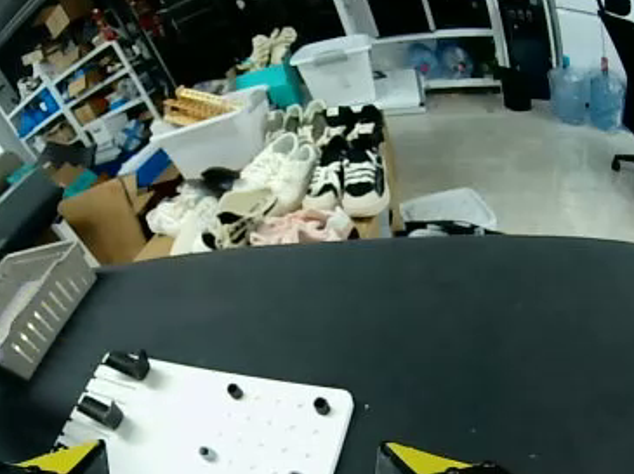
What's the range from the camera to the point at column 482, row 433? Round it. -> about 22 centimeters
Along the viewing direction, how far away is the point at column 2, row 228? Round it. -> about 104 centimeters
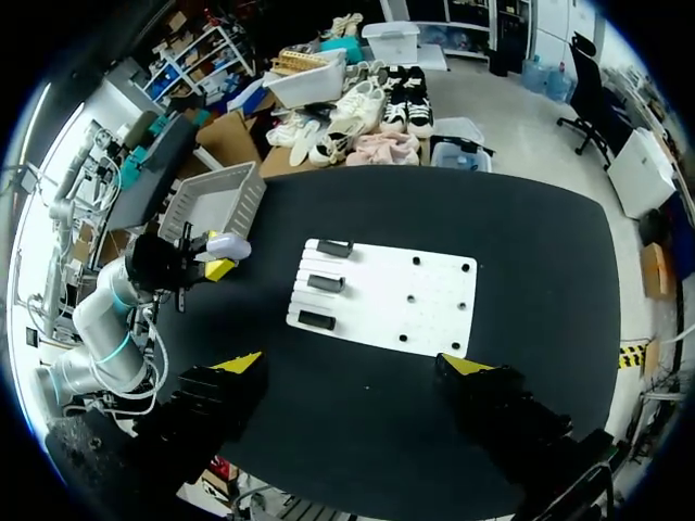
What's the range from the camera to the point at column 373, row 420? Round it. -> about 31 centimeters
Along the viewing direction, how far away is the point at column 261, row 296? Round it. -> about 42 centimeters
